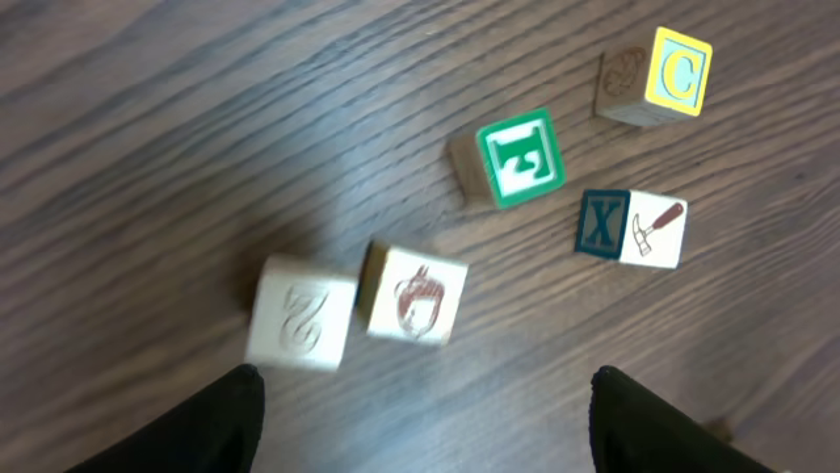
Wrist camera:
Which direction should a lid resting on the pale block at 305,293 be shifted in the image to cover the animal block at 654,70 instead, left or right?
right
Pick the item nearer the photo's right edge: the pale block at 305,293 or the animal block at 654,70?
the animal block
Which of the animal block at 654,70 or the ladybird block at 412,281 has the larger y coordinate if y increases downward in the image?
the ladybird block
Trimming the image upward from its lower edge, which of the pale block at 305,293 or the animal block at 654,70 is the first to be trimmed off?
the pale block
